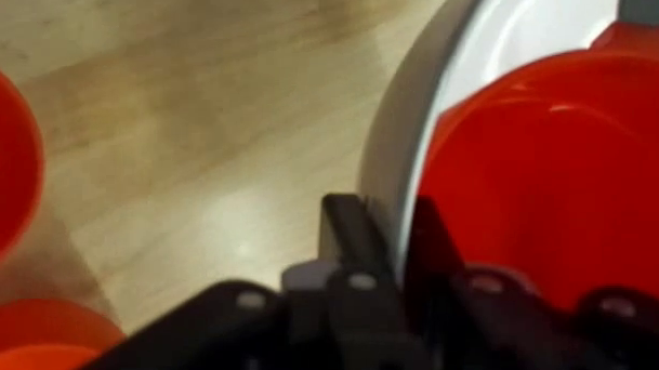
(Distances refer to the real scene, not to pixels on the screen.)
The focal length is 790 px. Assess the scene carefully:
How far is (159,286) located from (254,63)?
0.09m

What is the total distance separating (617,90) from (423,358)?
115 mm

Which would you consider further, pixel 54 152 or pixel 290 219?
pixel 290 219

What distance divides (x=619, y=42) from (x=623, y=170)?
3.6cm

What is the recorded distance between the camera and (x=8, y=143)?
212mm

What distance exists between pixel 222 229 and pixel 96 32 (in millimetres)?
88

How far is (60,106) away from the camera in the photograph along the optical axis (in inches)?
9.55

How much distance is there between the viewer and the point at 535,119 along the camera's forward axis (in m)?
0.20

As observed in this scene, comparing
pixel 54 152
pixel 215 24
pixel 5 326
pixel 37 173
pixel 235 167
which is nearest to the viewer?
pixel 37 173

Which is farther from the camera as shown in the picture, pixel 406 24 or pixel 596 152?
pixel 406 24

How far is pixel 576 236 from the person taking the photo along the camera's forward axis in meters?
0.21

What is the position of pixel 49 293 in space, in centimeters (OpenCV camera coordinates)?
(-9.3, 3.6, 25.6)

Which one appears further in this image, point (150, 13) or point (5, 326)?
point (150, 13)

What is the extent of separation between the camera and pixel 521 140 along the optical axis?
20.3cm

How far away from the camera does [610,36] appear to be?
185mm

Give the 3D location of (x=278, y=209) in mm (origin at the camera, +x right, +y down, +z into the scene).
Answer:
(-20, 9, 307)

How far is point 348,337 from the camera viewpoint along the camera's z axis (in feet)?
0.35

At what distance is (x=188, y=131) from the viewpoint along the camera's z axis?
0.27 metres

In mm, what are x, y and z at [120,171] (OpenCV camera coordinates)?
(-70, -5, 261)

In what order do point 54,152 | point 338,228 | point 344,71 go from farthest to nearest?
point 344,71, point 54,152, point 338,228

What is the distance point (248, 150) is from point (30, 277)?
0.292 feet

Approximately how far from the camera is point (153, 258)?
27.8cm

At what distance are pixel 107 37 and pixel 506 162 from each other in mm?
129
